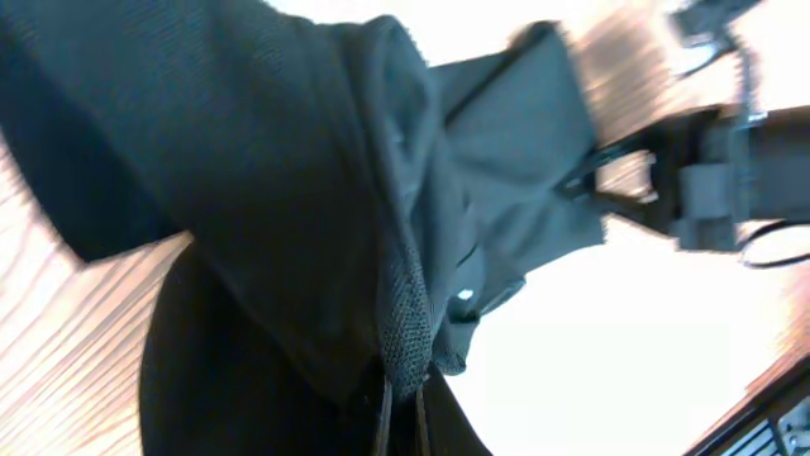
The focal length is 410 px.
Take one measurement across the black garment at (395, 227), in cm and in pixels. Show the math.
True span ≈ 34.1 cm
Opposite edges: (56, 227), (600, 227)
Apparent span = 600 - 56 = 544 px
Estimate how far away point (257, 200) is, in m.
0.214
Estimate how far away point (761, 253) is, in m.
0.362
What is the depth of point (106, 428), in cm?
25.4
